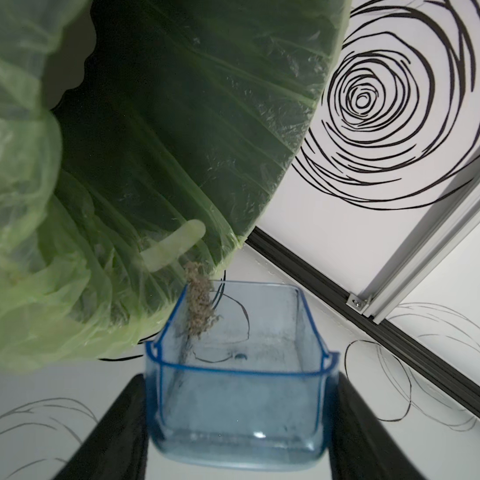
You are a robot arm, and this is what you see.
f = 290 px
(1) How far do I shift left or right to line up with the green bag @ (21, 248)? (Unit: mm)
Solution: Left: 53 millimeters
